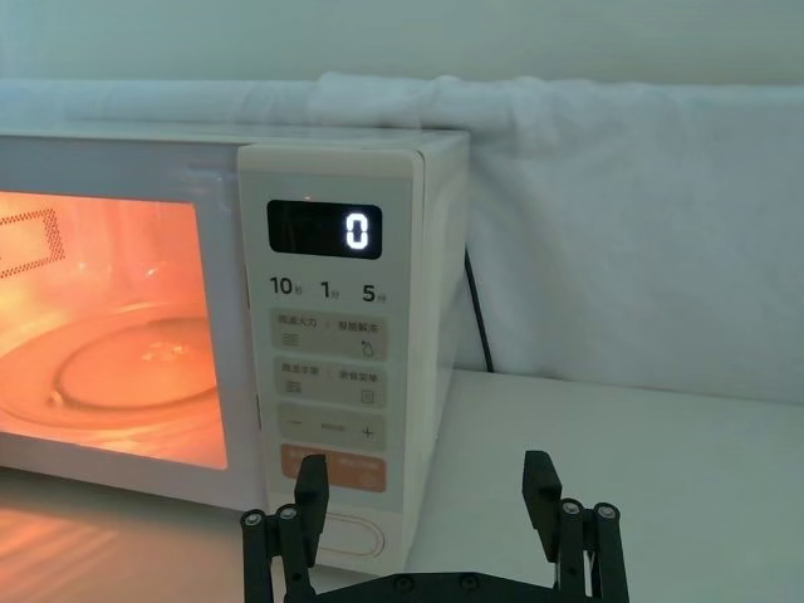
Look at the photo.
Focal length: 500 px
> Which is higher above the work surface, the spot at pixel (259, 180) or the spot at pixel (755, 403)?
the spot at pixel (259, 180)
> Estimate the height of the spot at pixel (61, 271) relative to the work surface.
9.8 centimeters
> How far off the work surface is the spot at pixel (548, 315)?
7.0 centimeters
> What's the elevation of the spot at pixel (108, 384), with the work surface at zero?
5.2 centimeters
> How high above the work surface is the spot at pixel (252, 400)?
12.5 centimeters
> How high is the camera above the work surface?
27.0 centimeters
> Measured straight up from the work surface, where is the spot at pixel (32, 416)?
5.1 centimeters
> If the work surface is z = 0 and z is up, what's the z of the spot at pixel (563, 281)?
11.0 centimeters
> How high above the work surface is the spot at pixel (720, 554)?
0.0 centimeters
